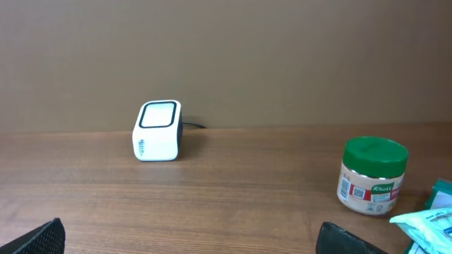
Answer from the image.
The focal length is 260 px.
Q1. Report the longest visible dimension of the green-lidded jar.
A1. 10.0 centimeters

